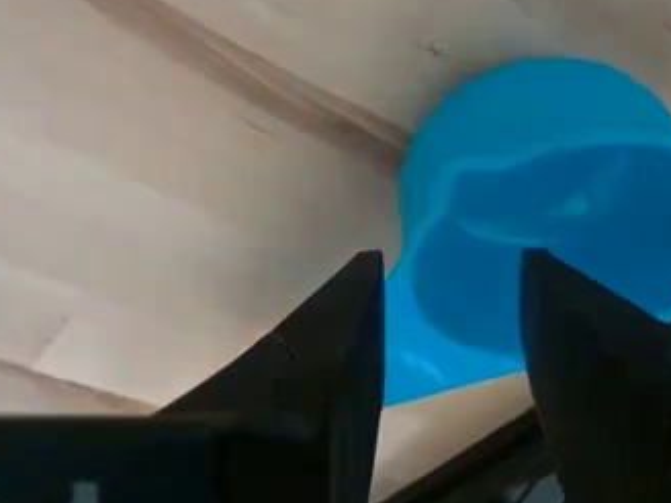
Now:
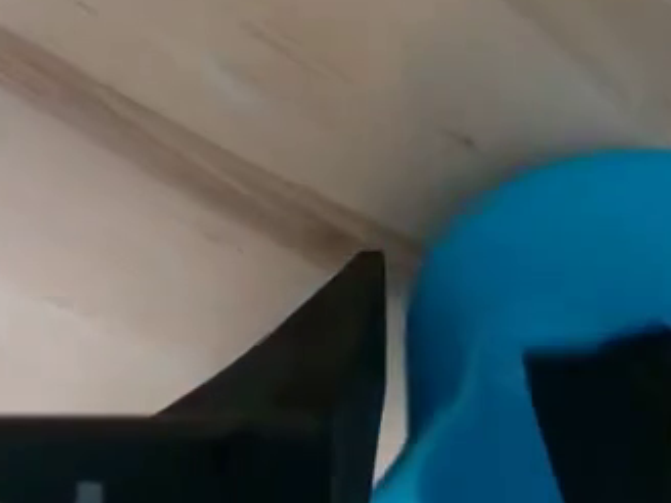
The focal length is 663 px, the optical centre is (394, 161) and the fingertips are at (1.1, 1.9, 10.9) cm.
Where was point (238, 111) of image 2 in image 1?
[273, 30]
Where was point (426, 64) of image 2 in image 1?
out of view
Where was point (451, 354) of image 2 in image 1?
[431, 192]
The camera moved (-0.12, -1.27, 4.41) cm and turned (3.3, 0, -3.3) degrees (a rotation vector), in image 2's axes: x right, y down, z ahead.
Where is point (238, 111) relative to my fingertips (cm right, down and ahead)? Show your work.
In image 1: (273, 30)
Lens distortion: small
Without the rotation = (273, 30) rotated by (-3.3, 0, 3.3) degrees = (281, 63)
Parallax in y = 63 − 111 = -48 px
Pixels from centre = 63 − 161 = -98 px
Depth = (focal length × move down − pixels from centre × move ahead) / parallax = (663 × (-1.27) − (-98) × 4.41) / (-48) = (-842.01 − (-432.18)) / (-48) = -409.83 / (-48) = 8.5 cm
Right of the camera = (x − centre x) × depth / focal length = (238 − 394) × 8.5 / 663 = -2.0 cm
Down from the camera = (y − centre y) × depth / focal length = (111 − 161) × 8.5 / 663 = -0.6 cm
Offset = (right, down, depth) − fingertips = (-2.0, -0.6, 8.5) − (1.1, 1.9, 10.9) = (-3.1, -2.5, -2.4) cm
Between the fingers? no
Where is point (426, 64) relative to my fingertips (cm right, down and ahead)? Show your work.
In image 1: out of view, so can't triangulate
Depth ≈ 9.1 cm
Right of the camera = (x − centre x) × depth / focal length = (426 − 394) × 9.1 / 663 = 0.4 cm
Down from the camera = (y − centre y) × depth / focal length = (64 − 161) × 9.1 / 663 = -1.3 cm
Offset = (right, down, depth) − fingertips = (0.4, -1.3, 9.1) − (1.1, 1.9, 10.9) = (-0.7, -3.2, -1.8) cm
Between the fingers? no
